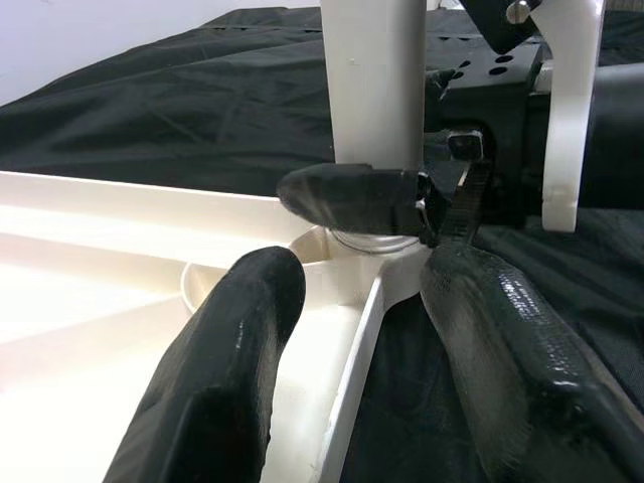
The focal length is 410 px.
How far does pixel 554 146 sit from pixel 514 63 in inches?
1.34

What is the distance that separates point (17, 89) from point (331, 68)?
1.523ft

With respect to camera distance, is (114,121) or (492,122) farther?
(114,121)

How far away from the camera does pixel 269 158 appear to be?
0.289 m

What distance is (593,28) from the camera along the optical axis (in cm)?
9.5

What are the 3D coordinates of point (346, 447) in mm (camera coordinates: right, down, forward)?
(7, 72, 141)

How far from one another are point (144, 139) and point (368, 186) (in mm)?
260

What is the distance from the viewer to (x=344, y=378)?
6.20 inches

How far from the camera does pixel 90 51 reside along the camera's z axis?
49.2cm

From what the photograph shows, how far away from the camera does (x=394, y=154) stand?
0.455 feet

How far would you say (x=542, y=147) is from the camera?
121mm

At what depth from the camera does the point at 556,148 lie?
0.109m

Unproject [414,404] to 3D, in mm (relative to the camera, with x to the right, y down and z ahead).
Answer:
(34, 63, 155)

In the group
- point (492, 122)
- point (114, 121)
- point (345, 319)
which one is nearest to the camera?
point (492, 122)

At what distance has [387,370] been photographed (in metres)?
0.166

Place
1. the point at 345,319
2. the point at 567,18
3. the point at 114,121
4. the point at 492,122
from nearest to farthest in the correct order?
the point at 567,18 < the point at 492,122 < the point at 345,319 < the point at 114,121

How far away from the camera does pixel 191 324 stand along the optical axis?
2.68 inches

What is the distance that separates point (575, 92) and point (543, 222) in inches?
1.44

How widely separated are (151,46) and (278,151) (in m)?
0.325

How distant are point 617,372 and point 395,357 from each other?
8.4cm

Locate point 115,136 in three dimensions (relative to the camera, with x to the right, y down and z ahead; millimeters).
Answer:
(-178, -88, 340)

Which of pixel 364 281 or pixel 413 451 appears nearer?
pixel 413 451

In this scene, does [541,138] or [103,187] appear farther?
[103,187]
